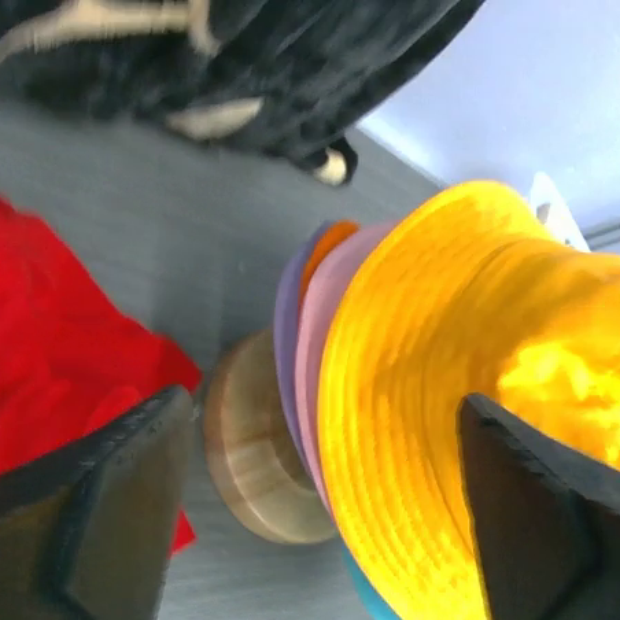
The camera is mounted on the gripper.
Prompt: lateral offset of the round wooden stand near [250, 454] from the end effector's fingertips. Report lengths in mm. No need to be exact. It may not be in the frame, in which case answer 'missing'.
Response: 48 mm to the left to line up with the round wooden stand near [250, 454].

